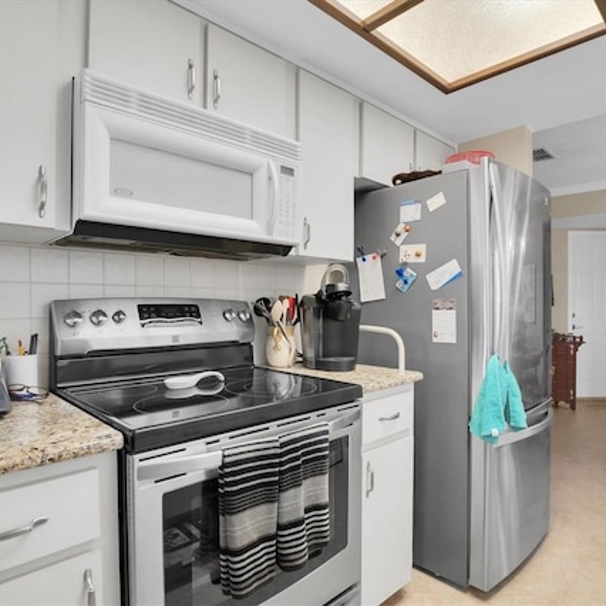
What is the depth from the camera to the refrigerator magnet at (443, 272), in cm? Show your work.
Edges: (427, 283), (460, 266)
Physical size parallel to the image plane: about 16.2 cm
Size in pixels = sqrt((460 - 427)^2 + (283 - 266)^2) = 37 px
Focal length: about 430 px
Distance = focal length * physical size / size in pixels = 430 * 16.2 / 37 = 188.3 cm
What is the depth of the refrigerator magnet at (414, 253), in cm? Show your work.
Edges: (399, 253), (426, 253)
Physical size parallel to the image plane: about 12.6 cm
Size in pixels = 426 - 399 = 27 px
Distance = focal length * physical size / size in pixels = 430 * 12.6 / 27 = 200.7 cm
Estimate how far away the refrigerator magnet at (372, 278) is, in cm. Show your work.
Edges: (367, 254), (373, 301)
Physical size parallel to the image plane: about 23.9 cm
Size in pixels = sqrt((373 - 367)^2 + (301 - 254)^2) = 47 px
Distance = focal length * physical size / size in pixels = 430 * 23.9 / 47 = 218.7 cm
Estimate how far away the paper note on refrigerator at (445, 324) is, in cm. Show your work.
Edges: (444, 298), (444, 343)
Physical size parallel to the image plane: about 19.7 cm
Size in pixels = 343 - 298 = 45 px
Distance = focal length * physical size / size in pixels = 430 * 19.7 / 45 = 188.2 cm
